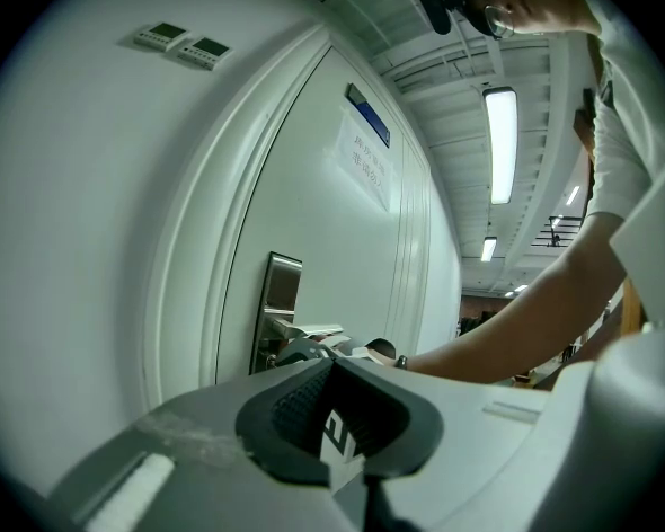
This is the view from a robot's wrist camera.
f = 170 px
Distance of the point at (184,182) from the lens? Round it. 0.17 metres
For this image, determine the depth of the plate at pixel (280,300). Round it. 0.30 metres
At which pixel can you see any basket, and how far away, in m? no basket in view
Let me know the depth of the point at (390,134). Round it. 0.66 metres
